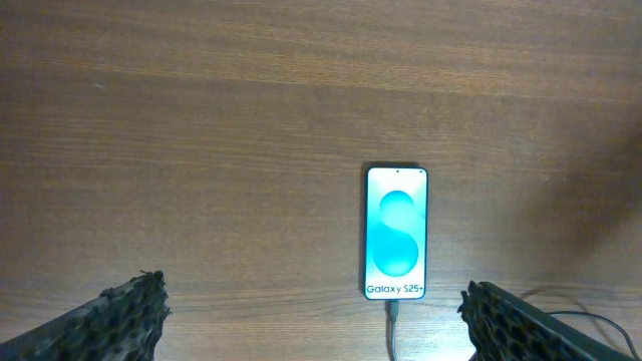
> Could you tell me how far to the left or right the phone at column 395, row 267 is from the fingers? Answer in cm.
right by 8.8
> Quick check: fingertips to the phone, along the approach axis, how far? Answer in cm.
23.4
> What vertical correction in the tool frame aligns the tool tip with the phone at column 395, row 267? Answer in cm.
down by 19.0
